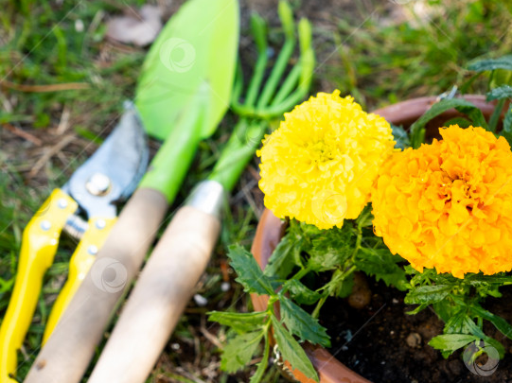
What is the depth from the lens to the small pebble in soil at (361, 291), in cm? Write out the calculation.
Edges: (364, 274), (354, 308)
Physical size across the line of sight ≈ 2.0 cm
Size in pixels = √((364 − 354)² + (308 − 274)²) = 35 px
Focal length ≈ 1560 px
Depth = focal length × physical size / size in pixels = 1560 × 2.0 / 35 = 89.1 cm
